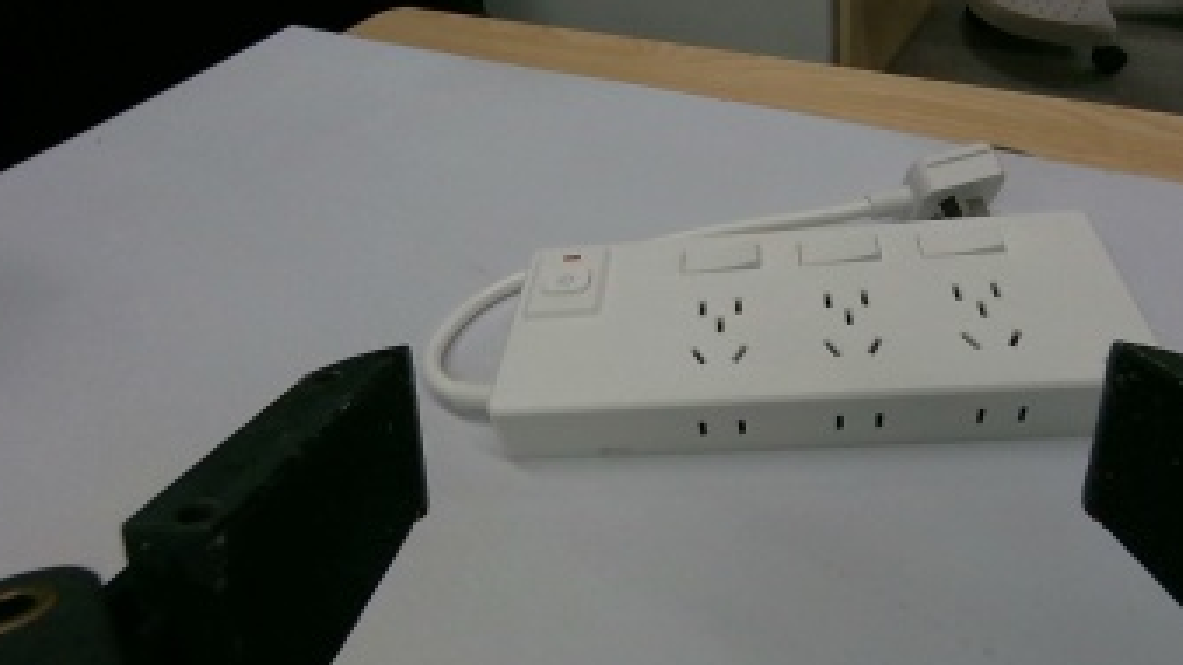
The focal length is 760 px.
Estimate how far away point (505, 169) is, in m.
0.403
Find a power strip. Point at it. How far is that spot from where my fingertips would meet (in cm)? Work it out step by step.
Where the fingertips would meet: at (747, 383), depth ≈ 11.2 cm
Power strip: at (904, 334), depth ≈ 24.8 cm
Ahead = object depth - fingertip depth = 24.8 - 11.2 = 13.6 cm
Right of the fingertips ≈ 6.2 cm
Down from the fingertips ≈ -0.6 cm
Total distance = sqrt(ahead^2 + right^2 + down^2) = sqrt(13.6^2 + 6.2^2 + (-0.6)^2) = 15.0 cm
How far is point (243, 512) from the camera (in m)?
0.063
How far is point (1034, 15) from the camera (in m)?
1.646
